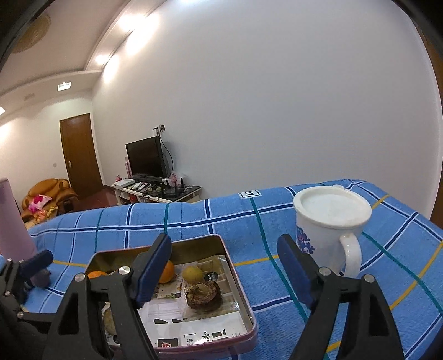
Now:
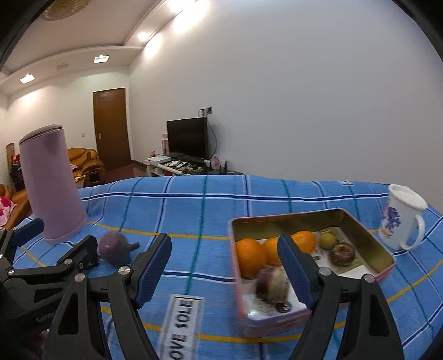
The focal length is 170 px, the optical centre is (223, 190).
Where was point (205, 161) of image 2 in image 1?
[162, 180]
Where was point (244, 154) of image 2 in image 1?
[199, 168]
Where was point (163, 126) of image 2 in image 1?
[125, 149]
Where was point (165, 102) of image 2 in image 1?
[124, 124]
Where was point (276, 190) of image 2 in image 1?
[155, 217]
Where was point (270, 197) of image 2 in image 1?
[147, 225]
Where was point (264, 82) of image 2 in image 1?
[209, 91]
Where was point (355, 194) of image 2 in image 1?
[258, 208]
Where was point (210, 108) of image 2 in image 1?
[162, 126]
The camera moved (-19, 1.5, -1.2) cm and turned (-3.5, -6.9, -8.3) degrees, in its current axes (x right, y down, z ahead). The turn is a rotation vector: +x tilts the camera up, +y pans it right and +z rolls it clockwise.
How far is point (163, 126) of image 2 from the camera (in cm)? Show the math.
Same point in image 1: (125, 149)
Lens distortion: too large to triangulate
Estimated depth ≈ 245.1 cm
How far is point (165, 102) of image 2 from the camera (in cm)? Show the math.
Same point in image 1: (124, 124)
Lens distortion: too large to triangulate
Estimated depth ≈ 222.8 cm
